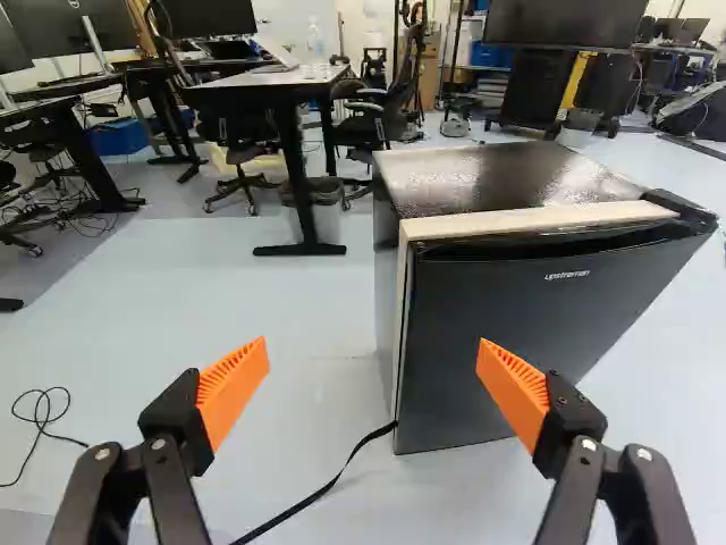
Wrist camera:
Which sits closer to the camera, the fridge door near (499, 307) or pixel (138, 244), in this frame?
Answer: the fridge door near (499, 307)
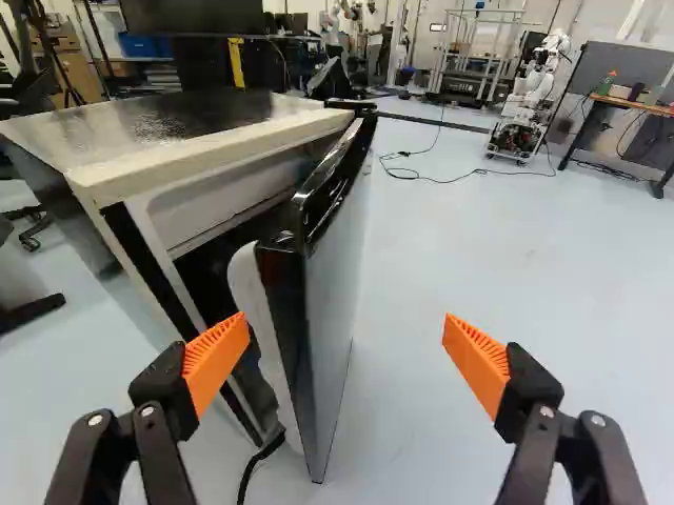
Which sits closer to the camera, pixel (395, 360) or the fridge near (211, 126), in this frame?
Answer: the fridge near (211, 126)
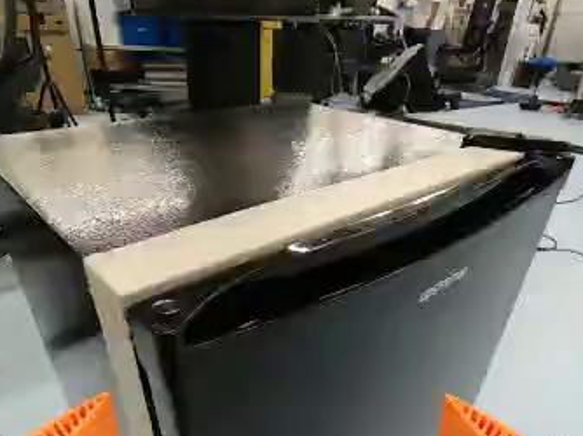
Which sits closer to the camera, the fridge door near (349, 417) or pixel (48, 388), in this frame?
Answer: the fridge door near (349, 417)
